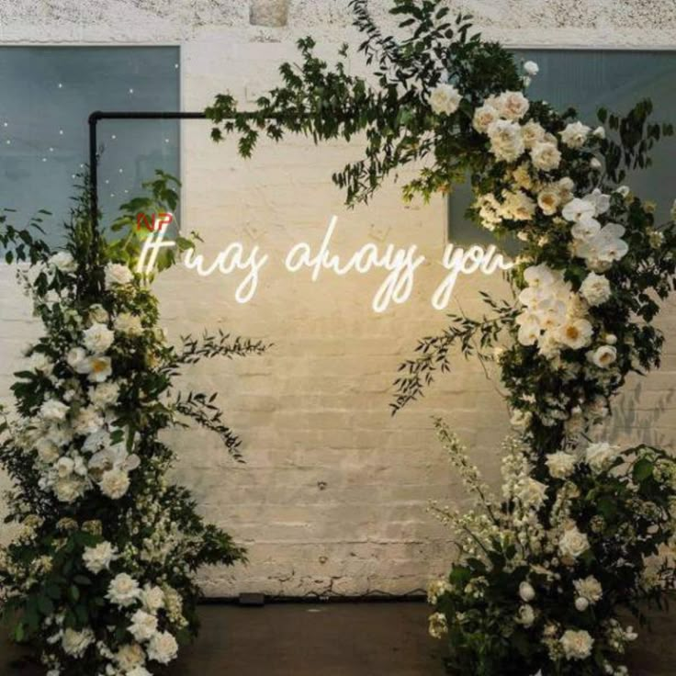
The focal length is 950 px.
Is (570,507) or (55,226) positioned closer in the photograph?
(570,507)

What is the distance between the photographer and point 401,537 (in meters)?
4.90

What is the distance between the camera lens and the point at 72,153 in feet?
15.9

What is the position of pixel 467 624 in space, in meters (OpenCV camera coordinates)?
(0.50, 1.11, 3.67)

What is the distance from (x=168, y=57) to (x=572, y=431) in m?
2.80

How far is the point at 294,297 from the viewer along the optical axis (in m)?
4.87

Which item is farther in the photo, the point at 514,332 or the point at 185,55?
the point at 185,55

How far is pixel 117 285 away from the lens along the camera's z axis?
11.9 feet

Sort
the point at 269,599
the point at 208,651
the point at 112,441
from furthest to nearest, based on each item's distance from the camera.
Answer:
the point at 269,599 → the point at 208,651 → the point at 112,441

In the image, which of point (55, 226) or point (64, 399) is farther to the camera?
point (55, 226)

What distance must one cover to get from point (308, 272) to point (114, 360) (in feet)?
5.03

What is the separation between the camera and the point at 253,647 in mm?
4145

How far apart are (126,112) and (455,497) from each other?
2.57 meters

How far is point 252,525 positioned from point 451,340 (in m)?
1.64

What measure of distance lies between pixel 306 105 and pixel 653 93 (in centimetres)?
215

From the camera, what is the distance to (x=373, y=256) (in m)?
4.82

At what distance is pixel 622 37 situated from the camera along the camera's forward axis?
4.90 metres

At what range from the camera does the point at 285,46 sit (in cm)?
484

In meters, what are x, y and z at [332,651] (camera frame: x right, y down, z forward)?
(-0.02, 1.35, 4.09)

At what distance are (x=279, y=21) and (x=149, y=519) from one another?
2.63 meters

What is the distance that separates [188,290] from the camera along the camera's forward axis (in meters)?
4.84

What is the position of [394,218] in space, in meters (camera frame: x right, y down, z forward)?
(0.29, -0.61, 4.85)

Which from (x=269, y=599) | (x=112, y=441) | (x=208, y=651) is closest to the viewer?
(x=112, y=441)
